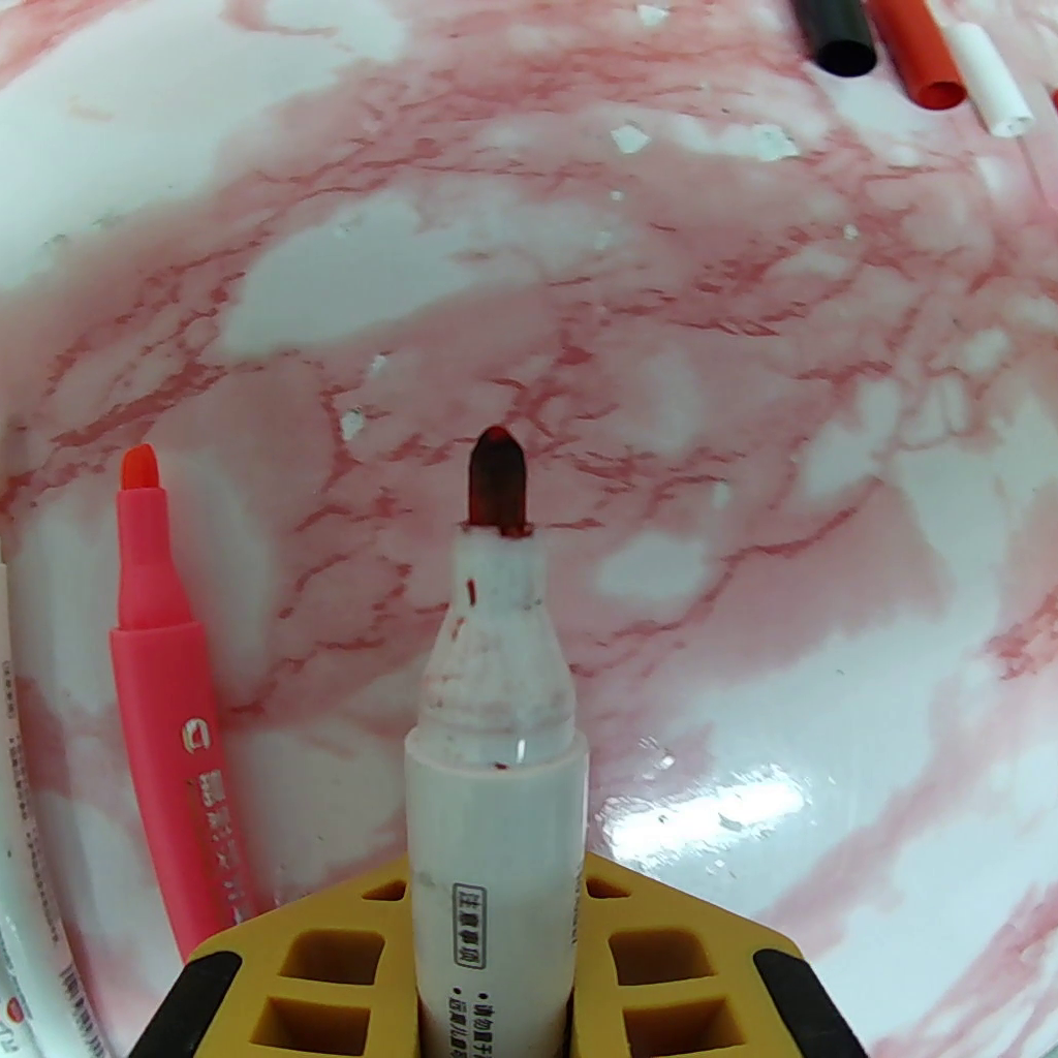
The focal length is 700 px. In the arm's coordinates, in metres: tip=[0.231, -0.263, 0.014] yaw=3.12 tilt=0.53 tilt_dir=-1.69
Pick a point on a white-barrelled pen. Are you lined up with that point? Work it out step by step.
White-barrelled pen: pixel (497, 703)
Going straight down, the gripper lands at: (454, 853)
Offset right in the picture ≈ 0.001 m
Offset up in the picture ≈ 0.031 m
Picture right, in the arm's axes = (cos(yaw), sin(yaw)) = (cos(3.12), sin(3.12)) = (-1.000, 0.022)
Picture up, in the arm's axes = (-sin(yaw), cos(yaw)) = (-0.022, -1.000)
Move = offset right × picture right + offset up × picture up = 0.001 × (-1.000, 0.022) + 0.031 × (-0.022, -1.000) = (-0.002, -0.031) m
Target = tip + move = (0.231, -0.263) + (-0.002, -0.031) = (0.229, -0.294) m
Length of the move = √((-0.002)² + (-0.031)²) = 0.031 m
Lined up (within 0.02 m)? 0.031 ≥ 0.02, so no
